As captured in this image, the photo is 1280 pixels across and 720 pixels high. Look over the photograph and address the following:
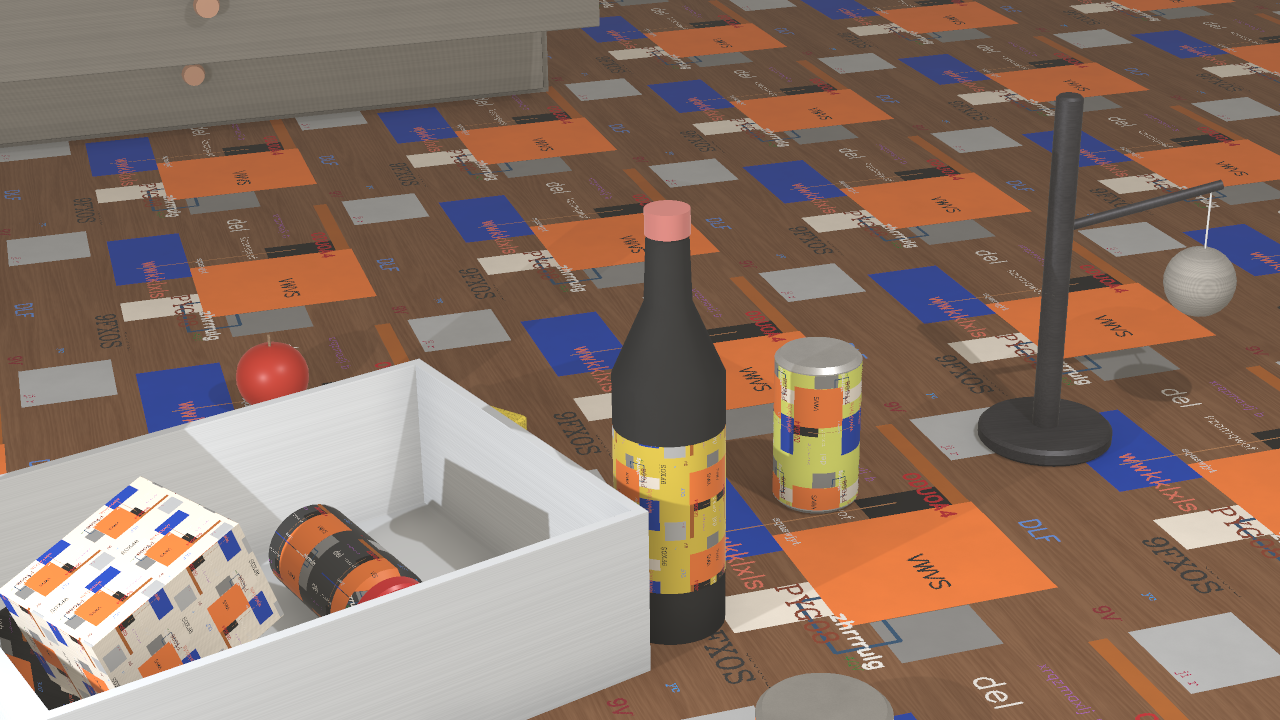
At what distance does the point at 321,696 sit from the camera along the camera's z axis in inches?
46.49

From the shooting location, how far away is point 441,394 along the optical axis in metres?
1.475

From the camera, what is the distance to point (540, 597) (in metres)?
1.255

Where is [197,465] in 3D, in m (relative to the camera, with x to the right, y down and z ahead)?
(-0.314, 0.075, 1.420)

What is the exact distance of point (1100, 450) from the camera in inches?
63.07

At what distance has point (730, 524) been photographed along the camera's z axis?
4.970ft

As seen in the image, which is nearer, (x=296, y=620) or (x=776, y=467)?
(x=296, y=620)

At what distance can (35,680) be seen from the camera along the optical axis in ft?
4.174

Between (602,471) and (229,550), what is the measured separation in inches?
18.82

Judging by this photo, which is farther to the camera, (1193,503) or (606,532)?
(1193,503)

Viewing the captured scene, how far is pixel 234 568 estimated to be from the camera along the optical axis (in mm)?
1175

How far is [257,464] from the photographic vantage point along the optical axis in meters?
1.449

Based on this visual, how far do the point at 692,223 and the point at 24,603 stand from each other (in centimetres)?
108.2

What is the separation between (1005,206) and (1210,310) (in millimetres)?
580

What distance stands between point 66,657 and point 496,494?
1.211ft

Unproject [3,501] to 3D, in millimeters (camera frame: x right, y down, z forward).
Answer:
(-427, 95, 1343)

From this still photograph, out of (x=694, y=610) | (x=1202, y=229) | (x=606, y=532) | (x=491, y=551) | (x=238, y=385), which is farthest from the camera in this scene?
(x=1202, y=229)
